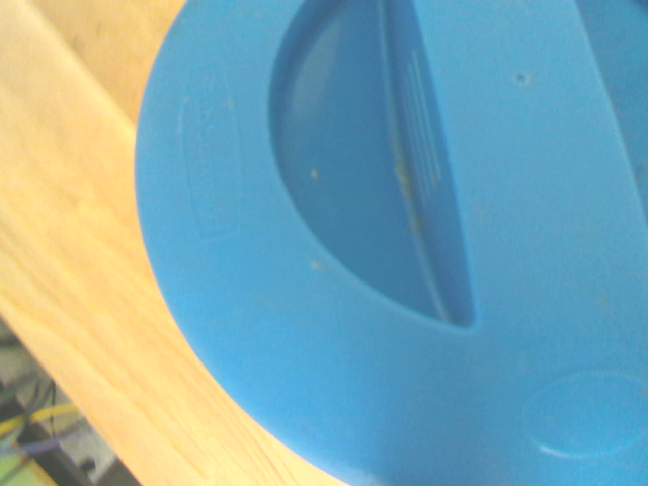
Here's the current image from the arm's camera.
How far does the camera sit from the spot at pixel <149, 351>? 0.416 m.
Range to the spot at pixel <103, 138>? 0.399 m.
Depth of the spot at pixel <131, 212> from the viewer? 0.405 m.
Now find how far the spot at pixel <17, 62> is from the spot at pixel <149, 351>. 0.205 m.
Tell me how far into the scene the spot at pixel <209, 459> sits, measured from the camera. 0.428 m.
Please report the distance between the lens and the spot at pixel <17, 62>. 0.393 m.
